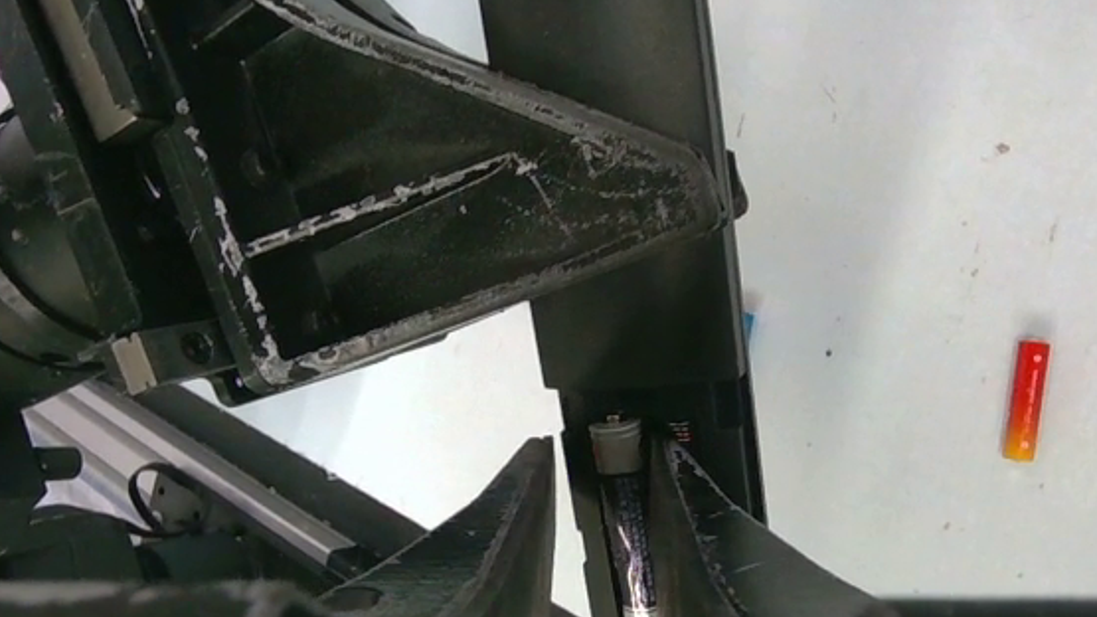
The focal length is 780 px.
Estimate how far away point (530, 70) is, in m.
0.139
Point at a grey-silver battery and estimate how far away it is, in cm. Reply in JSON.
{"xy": [613, 438], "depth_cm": 14.5}
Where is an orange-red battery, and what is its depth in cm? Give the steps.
Position in the image: (1030, 352)
Edges: (1017, 460), (1035, 341)
Size in the image = √((1035 - 1017)² + (460 - 341)²) = 120 px
Physical size ≈ 4.3 cm
Distance = focal length · physical size / size in the image = 780 · 4.3 / 120 = 27.9 cm
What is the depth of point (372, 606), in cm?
7.3
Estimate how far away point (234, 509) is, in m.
0.473
